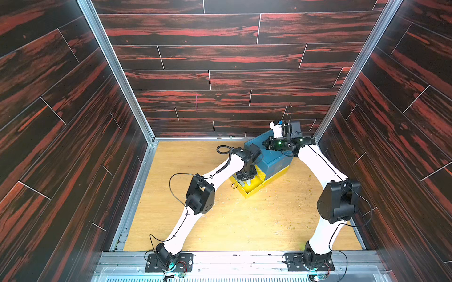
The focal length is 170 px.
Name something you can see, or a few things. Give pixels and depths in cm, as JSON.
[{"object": "teal yellow drawer cabinet", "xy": [272, 162], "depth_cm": 82.5}, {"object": "yellow bottom drawer", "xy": [256, 183], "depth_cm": 99.4}, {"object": "aluminium front rail", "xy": [208, 266], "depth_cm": 74.6}]
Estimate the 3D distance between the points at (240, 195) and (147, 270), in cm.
54.2
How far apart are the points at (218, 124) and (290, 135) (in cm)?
57.9
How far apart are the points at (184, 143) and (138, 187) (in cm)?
40.4
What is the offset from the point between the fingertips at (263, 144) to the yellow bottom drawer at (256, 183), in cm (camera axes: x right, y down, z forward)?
-1.9, 22.1, 8.3
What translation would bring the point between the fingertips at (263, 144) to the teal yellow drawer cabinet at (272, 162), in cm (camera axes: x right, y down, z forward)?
2.5, 9.4, -8.7
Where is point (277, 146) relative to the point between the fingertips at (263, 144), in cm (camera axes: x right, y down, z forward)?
4.0, 1.9, -12.2
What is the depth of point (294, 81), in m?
0.92
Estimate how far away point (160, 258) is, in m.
0.66
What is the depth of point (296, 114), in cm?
109.5
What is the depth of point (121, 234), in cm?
85.4
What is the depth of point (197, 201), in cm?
61.0
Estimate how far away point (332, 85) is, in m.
0.95
